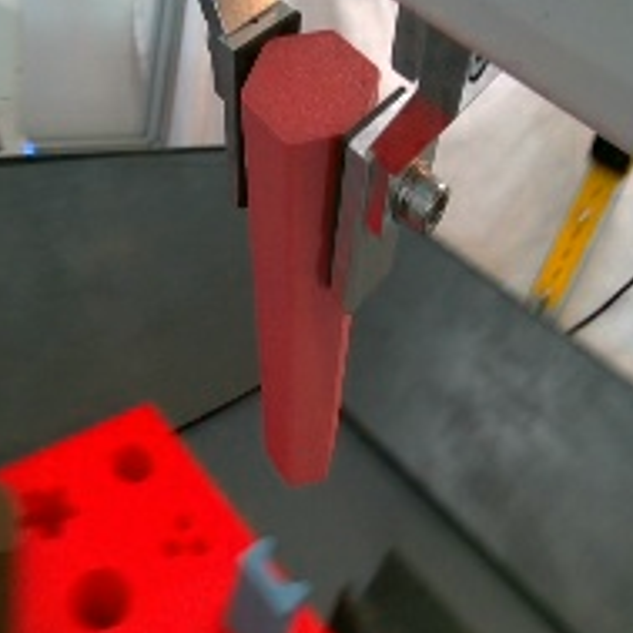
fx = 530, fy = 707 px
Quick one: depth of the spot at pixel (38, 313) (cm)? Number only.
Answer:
41.6
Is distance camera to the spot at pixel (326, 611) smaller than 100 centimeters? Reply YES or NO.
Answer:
YES
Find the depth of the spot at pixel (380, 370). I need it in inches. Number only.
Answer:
24.9
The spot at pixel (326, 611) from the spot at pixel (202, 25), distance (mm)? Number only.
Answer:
826
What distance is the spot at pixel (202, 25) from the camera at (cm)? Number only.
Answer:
96.9
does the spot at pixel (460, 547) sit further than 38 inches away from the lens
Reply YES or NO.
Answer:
NO
